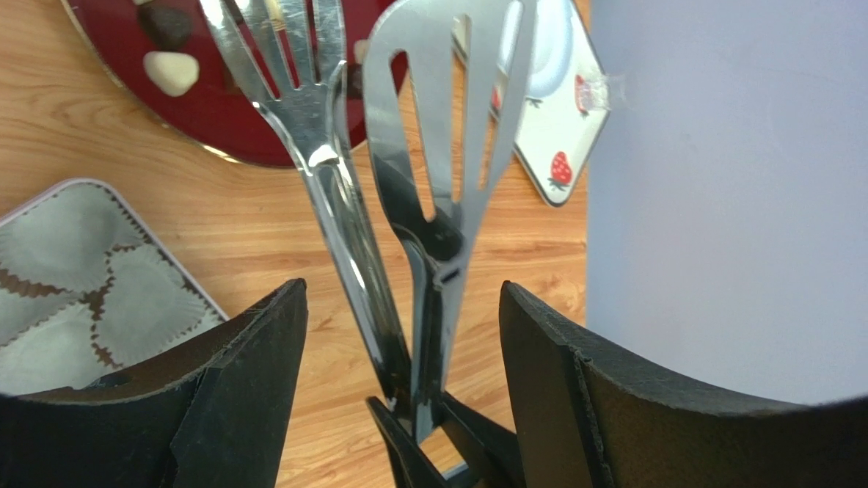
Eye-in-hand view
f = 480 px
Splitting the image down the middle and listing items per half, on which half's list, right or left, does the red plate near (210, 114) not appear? right
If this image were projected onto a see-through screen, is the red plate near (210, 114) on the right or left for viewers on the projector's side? left
